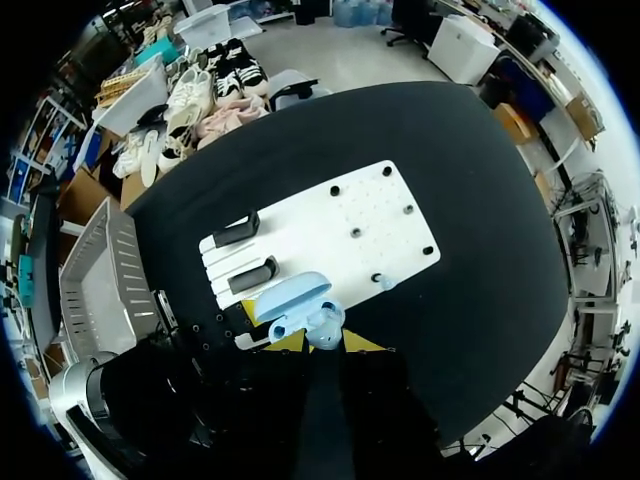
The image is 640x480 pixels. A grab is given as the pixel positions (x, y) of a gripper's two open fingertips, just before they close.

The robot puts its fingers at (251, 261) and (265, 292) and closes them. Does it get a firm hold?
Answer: No

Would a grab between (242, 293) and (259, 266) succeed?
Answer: No

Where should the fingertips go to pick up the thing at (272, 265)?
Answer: [[248, 258], [259, 300]]

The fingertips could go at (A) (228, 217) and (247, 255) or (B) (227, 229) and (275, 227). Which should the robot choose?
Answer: A

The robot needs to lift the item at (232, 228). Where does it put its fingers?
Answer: [[237, 218], [246, 248]]

